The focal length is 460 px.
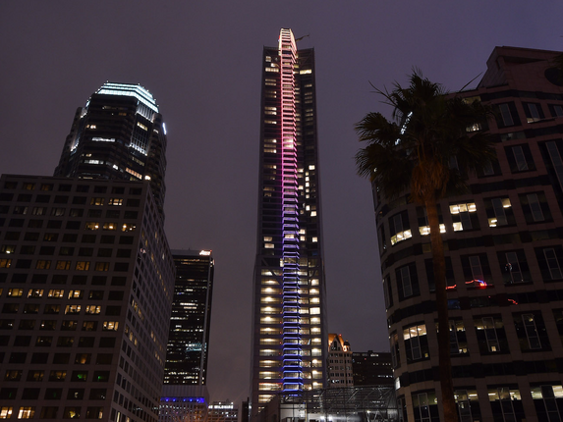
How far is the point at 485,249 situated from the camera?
179ft

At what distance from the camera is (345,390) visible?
2931 inches

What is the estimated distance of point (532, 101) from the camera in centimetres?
6589

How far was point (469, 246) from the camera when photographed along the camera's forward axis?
181 feet

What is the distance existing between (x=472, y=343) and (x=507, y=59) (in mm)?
48257

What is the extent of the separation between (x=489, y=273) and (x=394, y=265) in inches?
434

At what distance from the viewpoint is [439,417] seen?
46532 millimetres

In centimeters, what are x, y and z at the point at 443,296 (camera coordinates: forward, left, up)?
(1724, -624, -326)

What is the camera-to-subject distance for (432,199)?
64.1 feet

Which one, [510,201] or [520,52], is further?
[520,52]

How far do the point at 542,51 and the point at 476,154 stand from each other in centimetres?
7135

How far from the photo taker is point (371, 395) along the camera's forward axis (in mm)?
74387

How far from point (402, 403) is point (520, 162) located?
3471 cm

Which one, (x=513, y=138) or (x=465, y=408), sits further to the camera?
(x=513, y=138)

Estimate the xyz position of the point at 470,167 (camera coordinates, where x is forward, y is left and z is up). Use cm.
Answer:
(2089, -880, 201)

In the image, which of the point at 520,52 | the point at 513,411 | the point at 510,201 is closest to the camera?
the point at 513,411

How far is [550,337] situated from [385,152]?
40218 millimetres

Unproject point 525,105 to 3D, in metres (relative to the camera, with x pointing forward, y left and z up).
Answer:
(65.67, -35.74, 15.34)

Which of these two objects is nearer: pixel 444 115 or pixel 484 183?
pixel 444 115

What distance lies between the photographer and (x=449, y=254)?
2167 inches

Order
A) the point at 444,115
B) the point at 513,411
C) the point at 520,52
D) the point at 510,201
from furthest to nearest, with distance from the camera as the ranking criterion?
1. the point at 520,52
2. the point at 510,201
3. the point at 513,411
4. the point at 444,115

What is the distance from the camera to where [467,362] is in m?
49.5

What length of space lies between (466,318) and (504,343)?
15.2ft
